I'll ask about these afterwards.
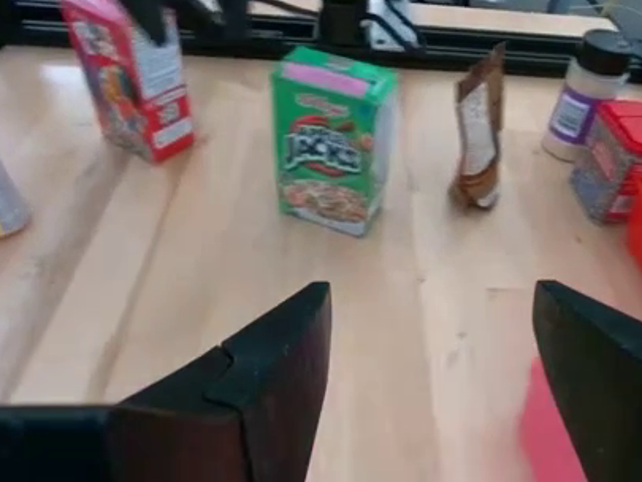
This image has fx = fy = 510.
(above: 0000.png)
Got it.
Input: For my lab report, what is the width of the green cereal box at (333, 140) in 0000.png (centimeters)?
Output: 8.0
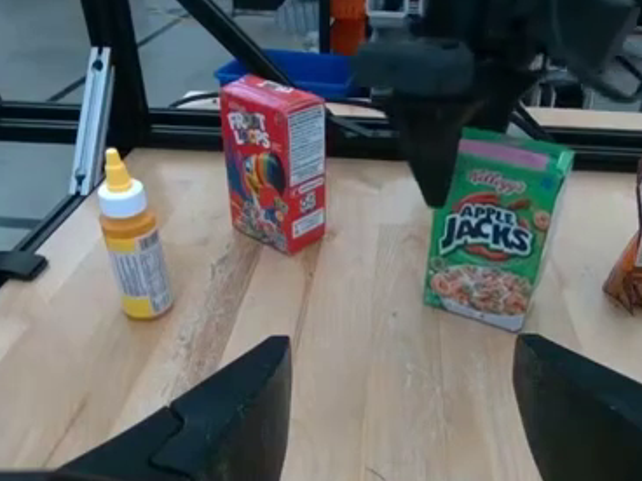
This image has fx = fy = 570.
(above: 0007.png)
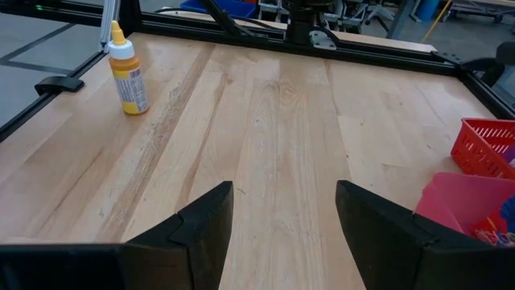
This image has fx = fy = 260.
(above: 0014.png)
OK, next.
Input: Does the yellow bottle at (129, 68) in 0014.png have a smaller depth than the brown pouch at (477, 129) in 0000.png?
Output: Yes.
